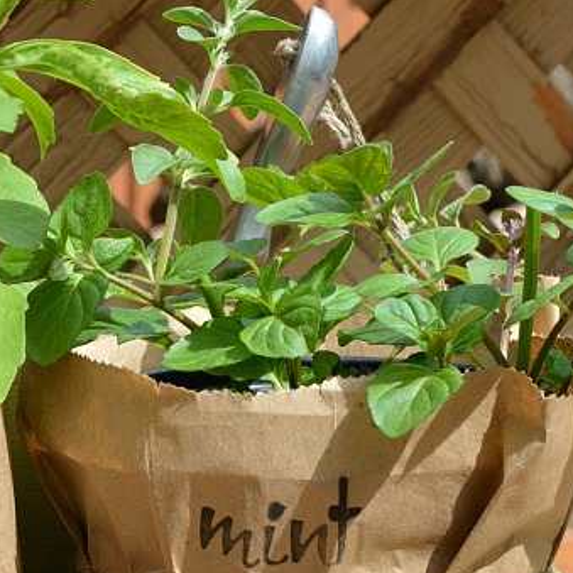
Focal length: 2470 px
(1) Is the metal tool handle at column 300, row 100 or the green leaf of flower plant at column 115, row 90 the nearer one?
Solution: green leaf of flower plant
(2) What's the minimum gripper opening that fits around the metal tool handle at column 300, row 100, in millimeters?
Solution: 16
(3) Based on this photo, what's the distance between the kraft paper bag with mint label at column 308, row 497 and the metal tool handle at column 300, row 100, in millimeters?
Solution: 152
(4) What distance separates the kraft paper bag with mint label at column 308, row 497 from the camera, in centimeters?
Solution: 74.5
